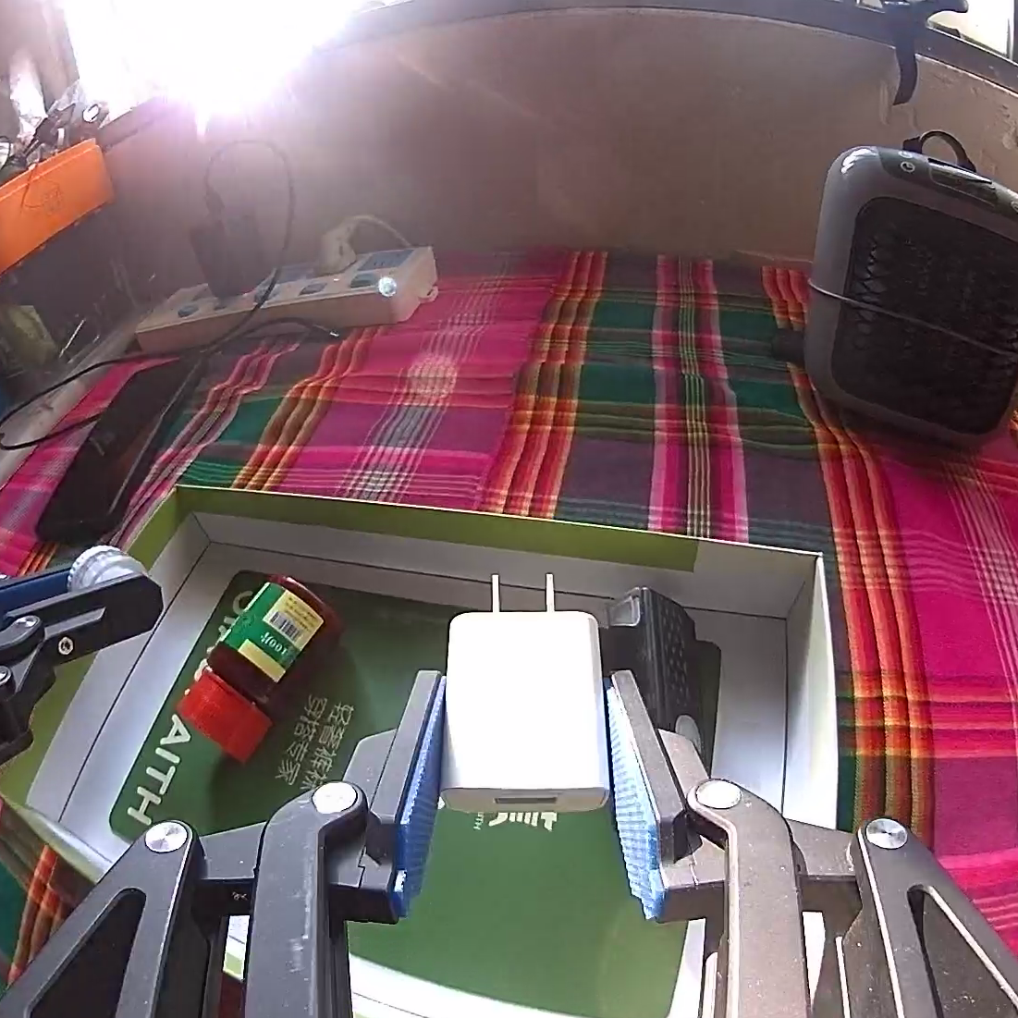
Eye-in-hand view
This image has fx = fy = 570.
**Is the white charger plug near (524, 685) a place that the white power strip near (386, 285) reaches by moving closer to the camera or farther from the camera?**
closer

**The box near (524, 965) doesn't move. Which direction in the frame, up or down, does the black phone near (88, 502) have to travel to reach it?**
down

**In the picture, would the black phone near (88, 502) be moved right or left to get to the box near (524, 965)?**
right

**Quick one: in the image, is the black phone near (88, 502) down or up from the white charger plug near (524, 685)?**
up

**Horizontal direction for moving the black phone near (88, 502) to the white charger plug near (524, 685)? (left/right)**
right

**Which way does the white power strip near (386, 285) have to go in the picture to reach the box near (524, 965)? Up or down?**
down

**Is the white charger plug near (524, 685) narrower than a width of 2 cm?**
no

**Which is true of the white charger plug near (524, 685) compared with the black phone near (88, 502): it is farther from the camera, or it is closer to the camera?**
closer

